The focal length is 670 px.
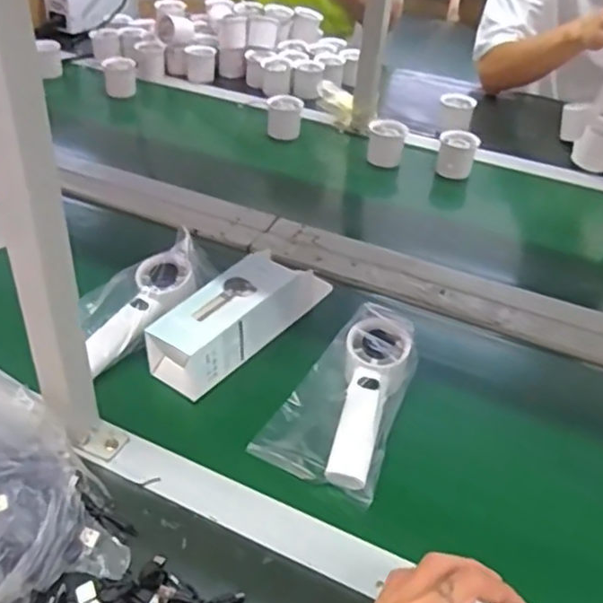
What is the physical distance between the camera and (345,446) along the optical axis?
0.569 m

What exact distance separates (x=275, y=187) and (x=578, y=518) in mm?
1088

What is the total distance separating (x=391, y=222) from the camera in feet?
4.150

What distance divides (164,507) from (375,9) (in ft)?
2.598

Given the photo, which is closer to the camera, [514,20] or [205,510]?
[205,510]

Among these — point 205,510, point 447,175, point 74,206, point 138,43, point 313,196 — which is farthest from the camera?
point 313,196

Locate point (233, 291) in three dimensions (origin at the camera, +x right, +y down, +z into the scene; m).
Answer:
(-0.068, -0.011, 0.670)

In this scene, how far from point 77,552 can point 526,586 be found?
0.490 meters

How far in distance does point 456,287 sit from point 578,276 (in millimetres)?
553

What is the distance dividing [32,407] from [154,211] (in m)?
0.414

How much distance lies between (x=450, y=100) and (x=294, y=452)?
0.772 meters

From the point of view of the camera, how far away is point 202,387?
63.4 cm

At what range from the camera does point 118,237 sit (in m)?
0.870

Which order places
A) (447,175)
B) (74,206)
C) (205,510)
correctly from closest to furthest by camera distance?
1. (205,510)
2. (74,206)
3. (447,175)

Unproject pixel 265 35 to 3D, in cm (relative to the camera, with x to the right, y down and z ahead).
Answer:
(-7.2, -52.4, 130.7)

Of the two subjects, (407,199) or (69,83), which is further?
(69,83)

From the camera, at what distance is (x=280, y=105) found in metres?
1.095

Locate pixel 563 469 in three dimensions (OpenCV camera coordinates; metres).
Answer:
(0.283, 0.181, 0.734)

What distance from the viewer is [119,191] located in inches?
34.66

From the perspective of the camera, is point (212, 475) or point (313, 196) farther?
point (313, 196)

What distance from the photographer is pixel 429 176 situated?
3.410 ft

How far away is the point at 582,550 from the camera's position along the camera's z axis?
0.721 metres

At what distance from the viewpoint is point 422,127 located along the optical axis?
120.0cm
